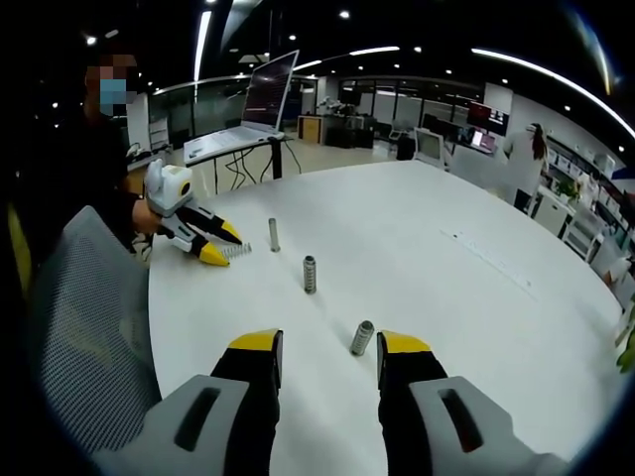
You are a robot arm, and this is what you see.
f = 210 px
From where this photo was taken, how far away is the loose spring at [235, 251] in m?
0.34
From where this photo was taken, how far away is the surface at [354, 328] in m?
0.24
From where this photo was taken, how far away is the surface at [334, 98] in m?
5.22
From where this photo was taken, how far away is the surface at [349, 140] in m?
4.75
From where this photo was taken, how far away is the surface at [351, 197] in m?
0.54
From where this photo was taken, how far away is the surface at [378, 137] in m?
5.16
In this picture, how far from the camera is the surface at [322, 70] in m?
4.91
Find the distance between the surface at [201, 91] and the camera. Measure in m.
4.07
